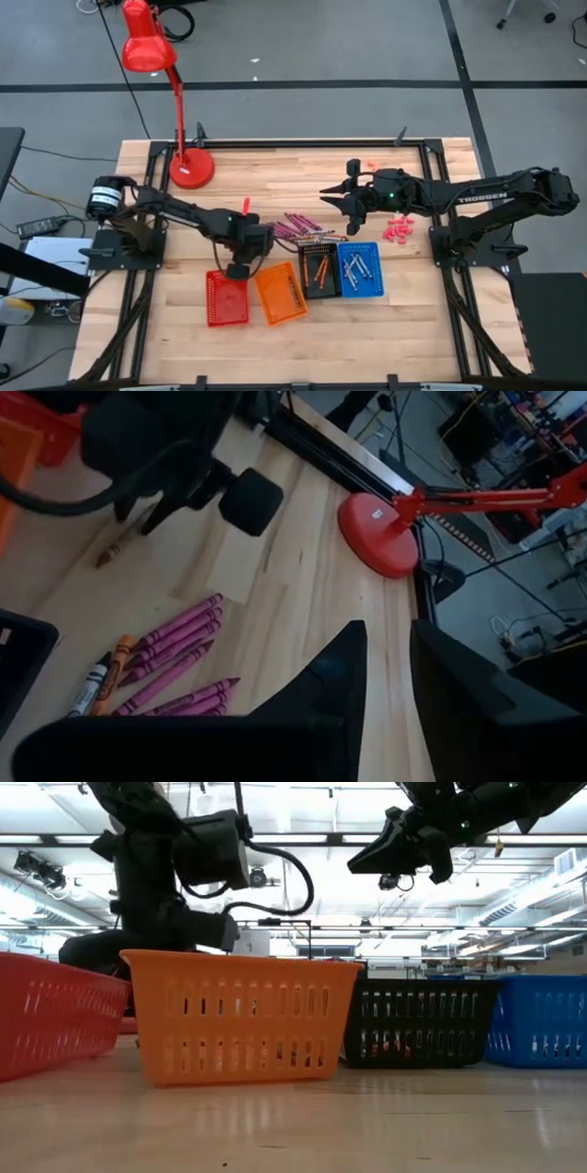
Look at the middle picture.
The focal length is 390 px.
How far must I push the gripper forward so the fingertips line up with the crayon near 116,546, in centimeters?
20.3 centimeters ahead.
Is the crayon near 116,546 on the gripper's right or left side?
Left, no doubt.
